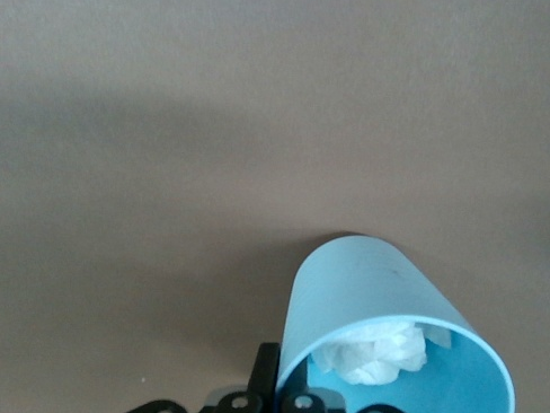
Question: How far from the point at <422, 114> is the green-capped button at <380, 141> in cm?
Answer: I can't spot any green-capped button.

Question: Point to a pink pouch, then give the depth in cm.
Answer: I can't answer that: there isn't a pink pouch in the photo.

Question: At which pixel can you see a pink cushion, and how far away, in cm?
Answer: I can't answer that: there isn't a pink cushion in the photo.

